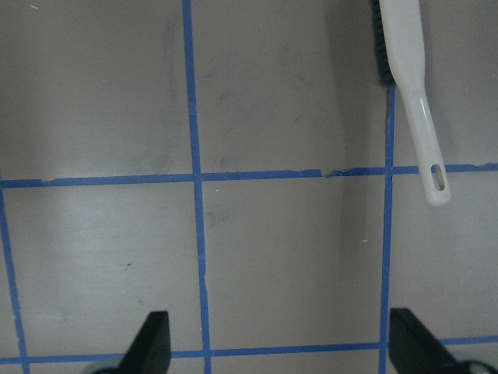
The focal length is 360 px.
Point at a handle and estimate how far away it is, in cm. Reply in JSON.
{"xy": [431, 167], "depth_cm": 37.5}
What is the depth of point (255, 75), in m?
0.424
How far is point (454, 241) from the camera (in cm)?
46.5
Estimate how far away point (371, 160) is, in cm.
44.5
